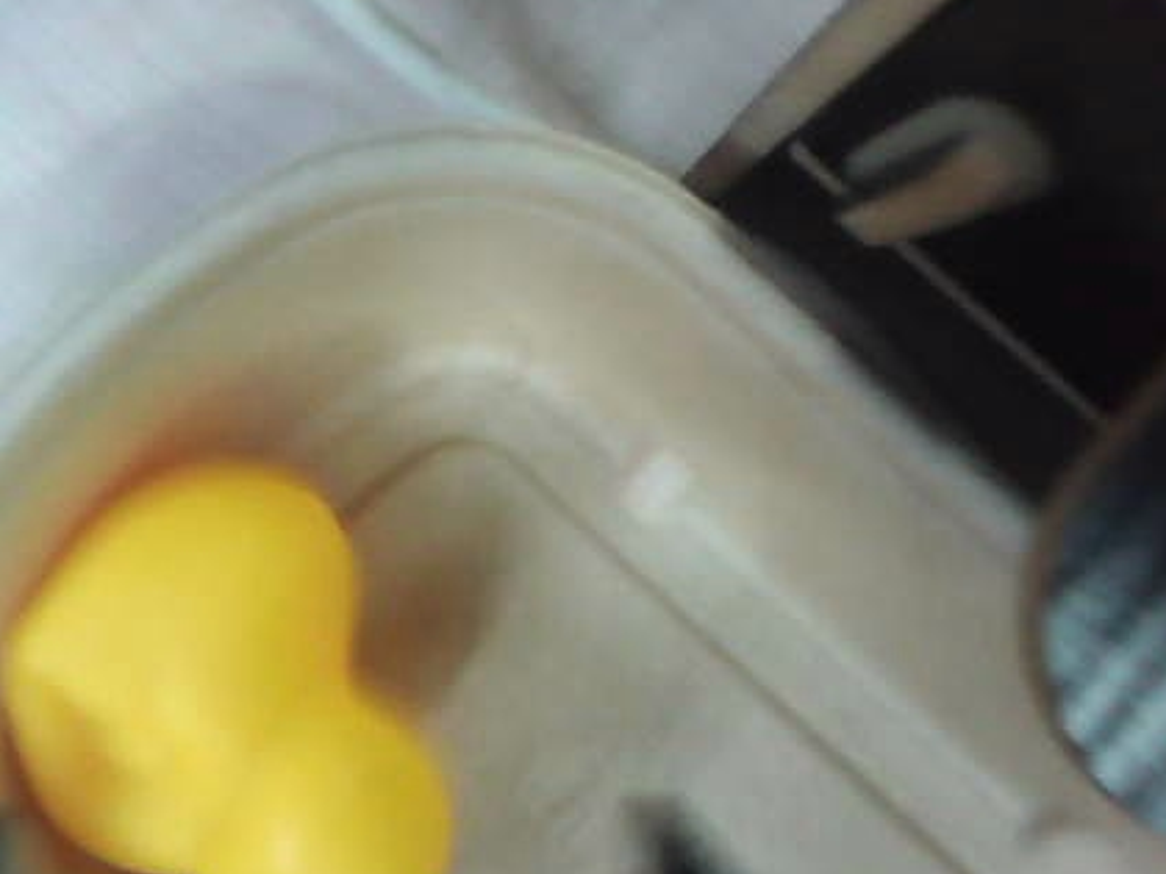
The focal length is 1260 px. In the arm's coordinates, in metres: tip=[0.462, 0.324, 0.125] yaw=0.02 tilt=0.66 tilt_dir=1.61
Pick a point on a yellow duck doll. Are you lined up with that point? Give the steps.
Yellow duck doll: at (223, 706)
Where the gripper would land if it went straight down: (384, 718)
Offset right in the picture: about -0.016 m
Offset up in the picture: about 0.001 m
Picture right, in the arm's axes = (cos(yaw), sin(yaw)) = (cos(0.02), sin(0.02)) = (1.000, 0.020)
Picture up, in the arm's axes = (-sin(yaw), cos(yaw)) = (-0.020, 1.000)
Move = offset right * picture right + offset up * picture up = -0.016 * (1.000, 0.020) + 0.001 * (-0.020, 1.000) = (-0.016, 0.001) m
Goal = tip + move = (0.462, 0.324) + (-0.016, 0.001) = (0.446, 0.325) m
Length of the move = sqrt((-0.016)^2 + 0.001^2) = 0.016 m
Lined up (within 0.02 m)? 0.016 < 0.02, so yes
